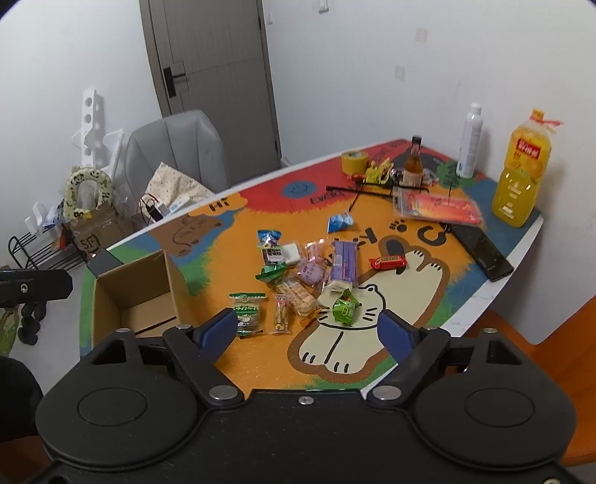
The span of the small green wrapped snack from edge to edge is 37 mm.
